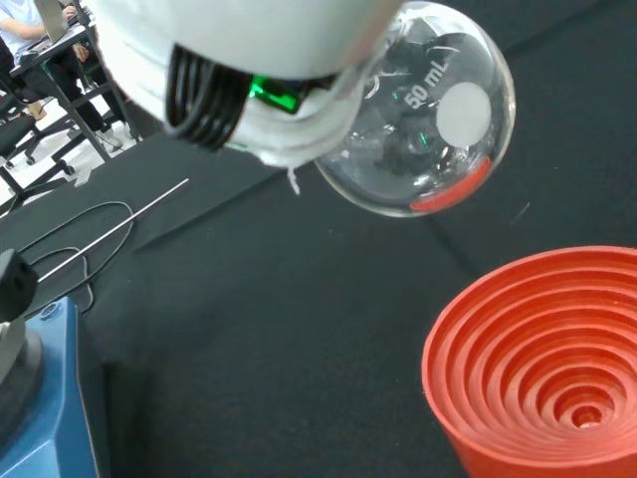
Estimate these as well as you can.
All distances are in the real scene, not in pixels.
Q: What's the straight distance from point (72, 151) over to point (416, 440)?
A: Around 2905 millimeters
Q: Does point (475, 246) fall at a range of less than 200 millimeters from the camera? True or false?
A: False
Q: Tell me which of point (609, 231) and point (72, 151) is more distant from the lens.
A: Point (72, 151)
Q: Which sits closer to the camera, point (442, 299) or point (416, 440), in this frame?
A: Point (416, 440)
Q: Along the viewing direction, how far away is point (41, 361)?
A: Around 324 millimeters
